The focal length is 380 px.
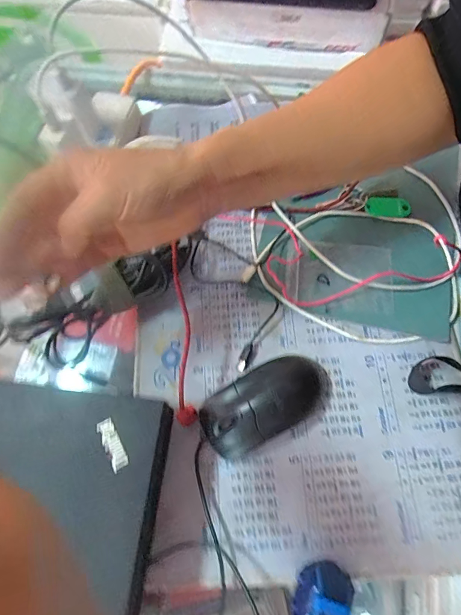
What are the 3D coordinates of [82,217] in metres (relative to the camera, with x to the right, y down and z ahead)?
(-0.081, -0.049, 0.205)

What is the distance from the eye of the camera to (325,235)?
15.01 inches

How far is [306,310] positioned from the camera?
13.86 inches

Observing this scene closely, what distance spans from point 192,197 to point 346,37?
0.44m

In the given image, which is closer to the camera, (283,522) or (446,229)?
(283,522)

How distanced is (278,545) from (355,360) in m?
0.16

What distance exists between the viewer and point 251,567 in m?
0.29

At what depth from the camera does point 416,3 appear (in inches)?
34.47

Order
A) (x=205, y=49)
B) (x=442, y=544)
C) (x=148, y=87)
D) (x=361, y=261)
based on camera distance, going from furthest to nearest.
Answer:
(x=205, y=49), (x=148, y=87), (x=361, y=261), (x=442, y=544)

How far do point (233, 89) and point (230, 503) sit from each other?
448 millimetres

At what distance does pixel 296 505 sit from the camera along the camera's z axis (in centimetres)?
30.2

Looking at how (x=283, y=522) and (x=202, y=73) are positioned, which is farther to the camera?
(x=202, y=73)

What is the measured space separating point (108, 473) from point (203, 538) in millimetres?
96

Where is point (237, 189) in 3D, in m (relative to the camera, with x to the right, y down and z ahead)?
(0.004, -0.075, 0.238)

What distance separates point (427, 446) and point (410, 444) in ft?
0.04

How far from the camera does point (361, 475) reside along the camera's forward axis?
308 millimetres

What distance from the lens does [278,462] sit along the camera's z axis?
314 mm

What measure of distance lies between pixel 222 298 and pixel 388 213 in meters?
0.19

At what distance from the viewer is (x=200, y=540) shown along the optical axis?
0.29m

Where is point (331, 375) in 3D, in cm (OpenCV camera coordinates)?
(9.0, 6.1, 33.6)

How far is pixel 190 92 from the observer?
0.47m

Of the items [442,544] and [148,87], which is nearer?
[442,544]

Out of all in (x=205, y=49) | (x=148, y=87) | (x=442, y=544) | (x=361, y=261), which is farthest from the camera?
(x=205, y=49)
